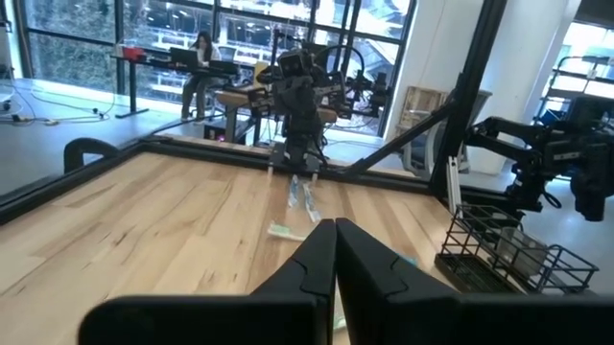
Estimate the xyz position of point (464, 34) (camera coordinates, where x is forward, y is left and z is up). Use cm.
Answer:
(418.5, -211.7, 192.7)

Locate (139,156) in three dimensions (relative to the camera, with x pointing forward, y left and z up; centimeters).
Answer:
(71.2, 39.0, 4.4)

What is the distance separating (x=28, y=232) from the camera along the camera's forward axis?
39.4 cm

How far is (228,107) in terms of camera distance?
2.11m

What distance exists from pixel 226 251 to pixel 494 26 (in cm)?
69.2

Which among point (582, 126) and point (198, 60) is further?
point (198, 60)

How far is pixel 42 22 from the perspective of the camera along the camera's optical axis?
13.943ft

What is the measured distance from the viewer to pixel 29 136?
3.01 metres

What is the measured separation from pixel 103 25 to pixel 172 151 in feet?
15.53

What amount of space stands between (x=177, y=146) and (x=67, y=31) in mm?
5010

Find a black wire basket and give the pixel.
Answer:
[494, 253]

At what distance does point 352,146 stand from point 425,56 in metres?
1.70

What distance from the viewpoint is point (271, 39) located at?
4.08 meters

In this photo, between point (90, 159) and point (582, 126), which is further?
point (582, 126)

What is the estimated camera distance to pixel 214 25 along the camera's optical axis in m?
4.09

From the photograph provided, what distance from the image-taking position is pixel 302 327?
35mm

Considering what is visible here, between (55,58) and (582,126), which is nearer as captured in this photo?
(582,126)

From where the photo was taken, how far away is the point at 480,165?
4.28 m
